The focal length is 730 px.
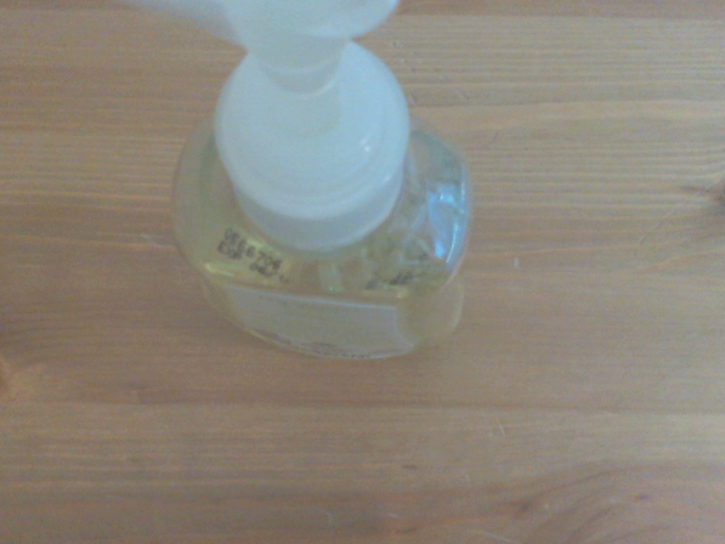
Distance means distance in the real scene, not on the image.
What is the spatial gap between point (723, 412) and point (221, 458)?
0.526 feet

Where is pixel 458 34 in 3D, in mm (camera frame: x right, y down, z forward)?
(34, -83, 260)

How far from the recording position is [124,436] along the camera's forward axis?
23.4 centimetres

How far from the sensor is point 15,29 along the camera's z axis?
10.22 inches

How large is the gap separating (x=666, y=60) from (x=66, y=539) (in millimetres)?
254

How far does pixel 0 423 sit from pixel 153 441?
4.9 centimetres

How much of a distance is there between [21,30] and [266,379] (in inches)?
5.93

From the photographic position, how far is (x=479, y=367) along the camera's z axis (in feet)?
0.784

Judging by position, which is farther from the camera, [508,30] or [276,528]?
[508,30]

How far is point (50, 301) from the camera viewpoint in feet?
0.794

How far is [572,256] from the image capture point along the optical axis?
24.6 centimetres

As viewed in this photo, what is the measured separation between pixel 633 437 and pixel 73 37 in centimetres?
23.2

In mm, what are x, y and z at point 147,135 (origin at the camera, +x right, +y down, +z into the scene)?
(-74, -47, 253)

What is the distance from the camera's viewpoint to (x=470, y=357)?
0.239 m

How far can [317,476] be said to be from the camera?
0.232m

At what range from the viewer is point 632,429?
23.6cm

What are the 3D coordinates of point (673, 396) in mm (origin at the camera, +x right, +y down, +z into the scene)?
(99, 40, 238)

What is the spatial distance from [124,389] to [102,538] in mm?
46

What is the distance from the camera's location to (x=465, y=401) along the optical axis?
0.237 m
